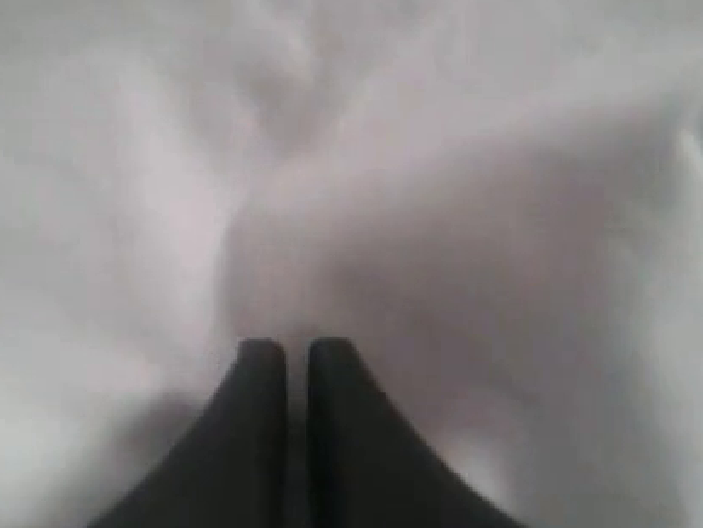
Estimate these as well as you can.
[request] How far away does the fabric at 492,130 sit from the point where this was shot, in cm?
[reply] That's 13.8 cm.
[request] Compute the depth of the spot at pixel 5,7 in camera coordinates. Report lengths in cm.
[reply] Depth: 10.6 cm.
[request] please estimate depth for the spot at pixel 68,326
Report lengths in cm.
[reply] The camera is 12.6 cm from the spot at pixel 68,326.
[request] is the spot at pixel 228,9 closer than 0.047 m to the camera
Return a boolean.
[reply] False
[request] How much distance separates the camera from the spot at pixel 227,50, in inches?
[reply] I'd estimate 4.7 in.
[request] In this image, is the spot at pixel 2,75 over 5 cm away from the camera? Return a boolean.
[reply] True
